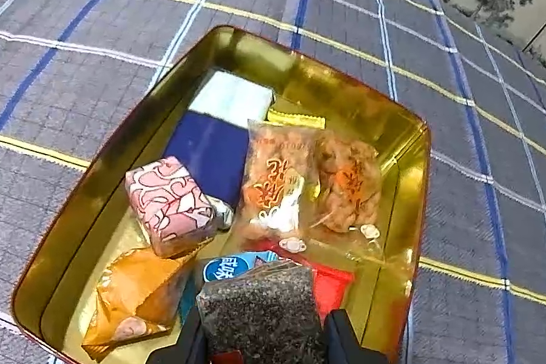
If the pink-patterned pack were slid sideways to the nearer side edge of the photo, which edge would it reach, right or left?
Options: left | right
left
When the wrist drifts right in the image from above the dark speckled packet located at x=266, y=352, is it going away from or toward the pink-patterned pack?
Options: away from | toward
away from
